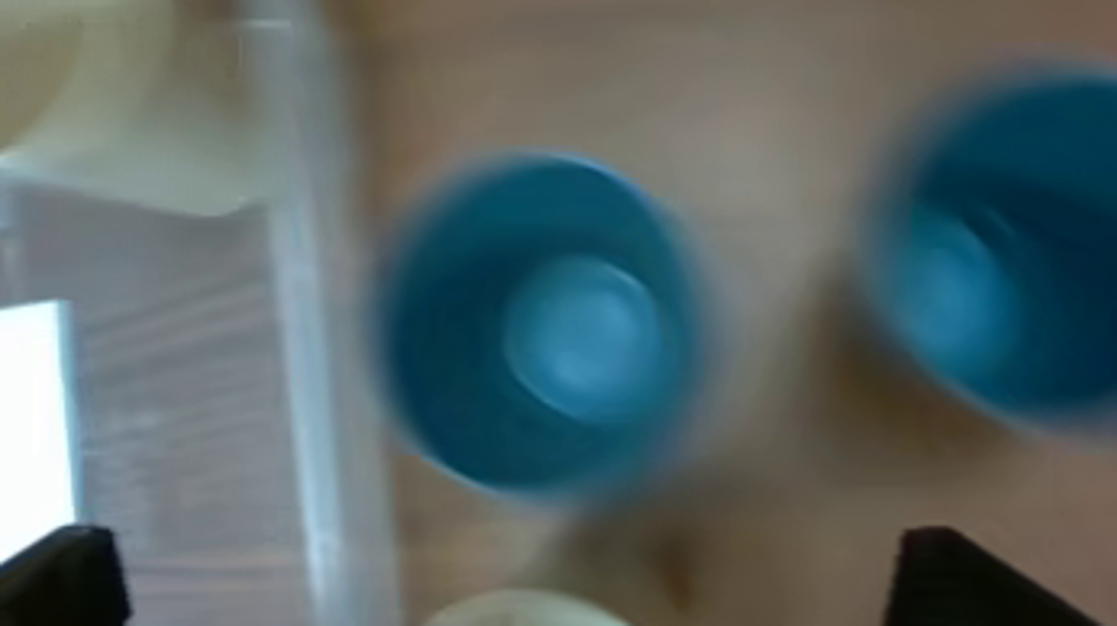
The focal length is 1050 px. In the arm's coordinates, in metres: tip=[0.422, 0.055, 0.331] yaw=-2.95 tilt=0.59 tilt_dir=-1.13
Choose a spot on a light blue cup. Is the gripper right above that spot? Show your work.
Light blue cup: at (1060, 240)
Going straight down, the gripper lands at: (623, 408)
Gap right in the image ≈ 0.149 m
Gap up in the image ≈ 0.061 m
Image right, in the arm's axes = (cos(yaw), sin(yaw)) = (cos(-2.95), sin(-2.95)) = (-0.982, -0.190)
Image up, in the arm's axes = (-sin(yaw), cos(yaw)) = (0.190, -0.982)
Move = gap right · image right + gap up · image up = 0.149 · (-0.982, -0.190) + 0.061 · (0.190, -0.982) = (-0.135, -0.088) m
Target = tip + move = (0.422, 0.055) + (-0.135, -0.088) = (0.287, -0.033) m
Length of the move = √((-0.135)² + (-0.088)²) = 0.161 m
Lined up (within 0.02 m)? 0.161 ≥ 0.02, so no
